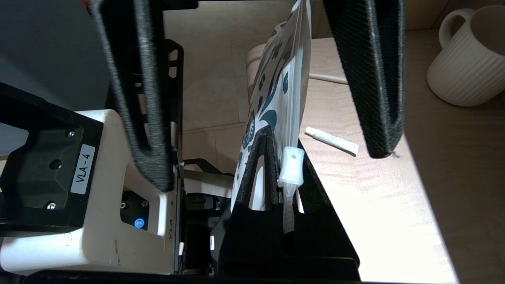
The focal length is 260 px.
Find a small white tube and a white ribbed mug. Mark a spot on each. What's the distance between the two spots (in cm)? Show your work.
Small white tube: pixel (320, 135), depth ≈ 35.6 cm
White ribbed mug: pixel (465, 76), depth ≈ 33.3 cm
Offset across the image ≈ 20.2 cm
Depth offset = 35.6 − 33.3 = 2.3 cm
Straight-line distance = √(offset across the image² + depth offset²) = √(20.2² + 2.3²) = 20.3 cm
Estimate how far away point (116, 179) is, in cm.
24.6
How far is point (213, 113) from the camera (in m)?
1.290
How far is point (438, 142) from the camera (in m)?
0.352
